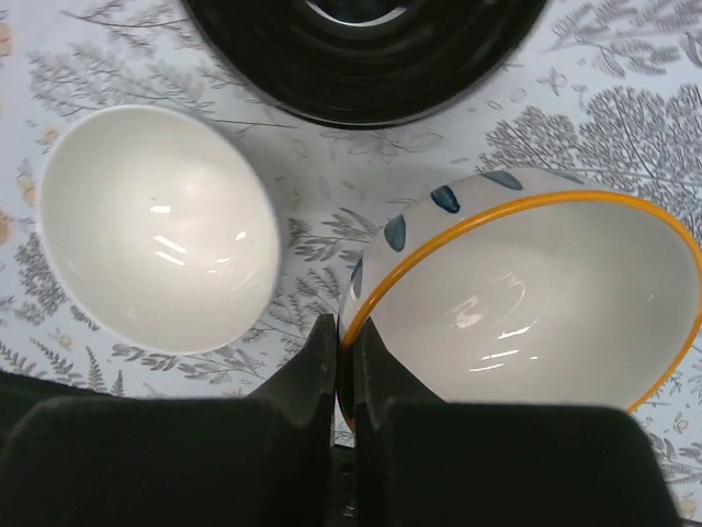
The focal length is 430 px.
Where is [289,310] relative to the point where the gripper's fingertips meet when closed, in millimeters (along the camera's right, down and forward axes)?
(-38, 7, 122)

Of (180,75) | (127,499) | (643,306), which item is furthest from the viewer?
(180,75)

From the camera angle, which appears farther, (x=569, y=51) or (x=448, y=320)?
(x=569, y=51)

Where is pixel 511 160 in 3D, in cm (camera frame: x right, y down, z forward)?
(8.4, -5.6, 22.5)

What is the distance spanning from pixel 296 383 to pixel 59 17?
258 millimetres

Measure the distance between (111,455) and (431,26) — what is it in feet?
0.528

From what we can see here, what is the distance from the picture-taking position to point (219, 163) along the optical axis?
23.0 cm

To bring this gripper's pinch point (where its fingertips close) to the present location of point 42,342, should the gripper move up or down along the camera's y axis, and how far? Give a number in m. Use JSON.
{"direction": "down", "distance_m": 0.033}

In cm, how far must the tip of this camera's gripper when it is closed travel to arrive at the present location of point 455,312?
4.7

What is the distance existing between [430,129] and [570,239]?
10.3 centimetres

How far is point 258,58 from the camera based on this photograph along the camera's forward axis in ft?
0.429

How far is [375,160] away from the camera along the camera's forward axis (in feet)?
0.768

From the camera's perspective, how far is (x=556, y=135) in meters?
0.219

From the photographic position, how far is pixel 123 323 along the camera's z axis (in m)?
0.219

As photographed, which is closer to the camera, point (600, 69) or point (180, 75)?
point (600, 69)

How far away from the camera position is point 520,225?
153 millimetres

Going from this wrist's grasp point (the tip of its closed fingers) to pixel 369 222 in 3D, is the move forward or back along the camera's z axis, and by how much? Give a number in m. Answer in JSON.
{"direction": "forward", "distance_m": 0.097}

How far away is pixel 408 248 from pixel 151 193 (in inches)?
7.09

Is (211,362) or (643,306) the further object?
(211,362)

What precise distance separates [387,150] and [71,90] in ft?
0.598

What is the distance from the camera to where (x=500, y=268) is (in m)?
0.163

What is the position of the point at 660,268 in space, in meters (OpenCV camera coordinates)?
(0.102, 0.000, 0.140)

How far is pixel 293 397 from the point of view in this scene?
77 millimetres

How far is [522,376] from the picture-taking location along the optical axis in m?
0.171

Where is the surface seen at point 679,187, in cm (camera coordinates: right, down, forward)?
(16.9, -4.2, 22.0)

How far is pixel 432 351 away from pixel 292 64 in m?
0.116

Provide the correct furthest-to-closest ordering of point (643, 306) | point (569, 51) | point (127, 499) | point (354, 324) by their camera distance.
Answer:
1. point (569, 51)
2. point (643, 306)
3. point (354, 324)
4. point (127, 499)
